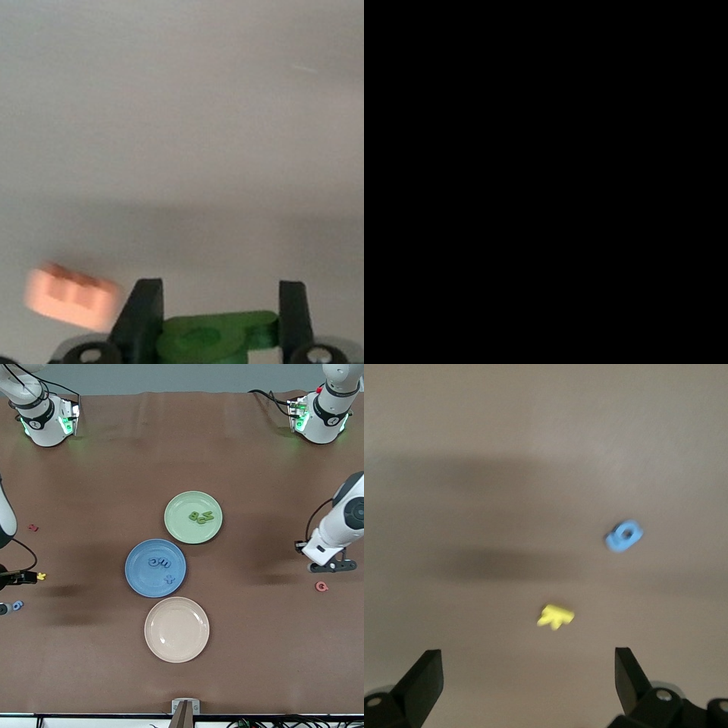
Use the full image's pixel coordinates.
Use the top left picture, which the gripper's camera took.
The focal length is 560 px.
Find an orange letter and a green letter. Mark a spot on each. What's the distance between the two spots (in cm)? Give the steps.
Orange letter: pixel (75, 295), depth ≈ 23.2 cm
Green letter: pixel (206, 344), depth ≈ 14.2 cm
Offset in the image plane ≈ 6.4 cm
Depth offset = 23.2 - 14.2 = 9.0 cm
Straight-line distance = √(offset in the image plane² + depth offset²) = √(6.4² + 9.0²) = 11.0 cm
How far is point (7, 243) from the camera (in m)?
0.236
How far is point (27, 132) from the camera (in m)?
0.223
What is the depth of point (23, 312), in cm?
24.4
